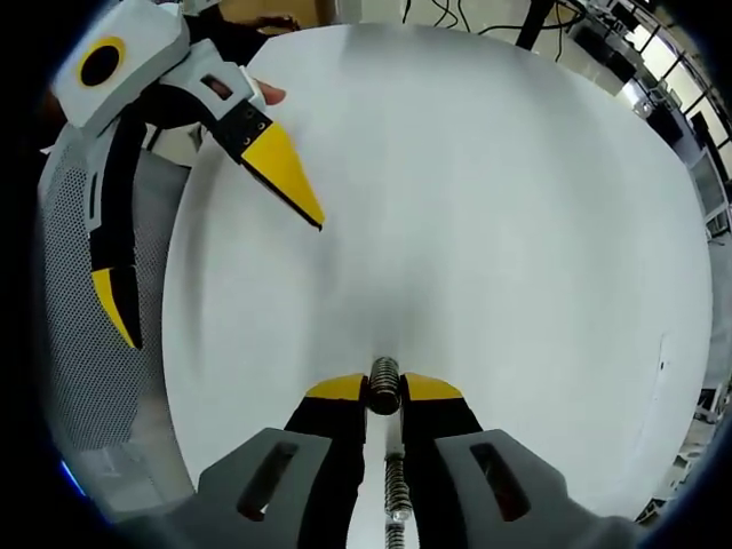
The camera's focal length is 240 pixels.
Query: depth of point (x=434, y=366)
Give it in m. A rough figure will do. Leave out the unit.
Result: 0.14
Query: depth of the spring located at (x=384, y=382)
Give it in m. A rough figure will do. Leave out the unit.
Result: 0.11
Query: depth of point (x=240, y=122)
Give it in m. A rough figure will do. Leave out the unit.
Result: 0.08
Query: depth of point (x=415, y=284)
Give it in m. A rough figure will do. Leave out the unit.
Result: 0.15
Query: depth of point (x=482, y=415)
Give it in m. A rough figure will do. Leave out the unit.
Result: 0.13
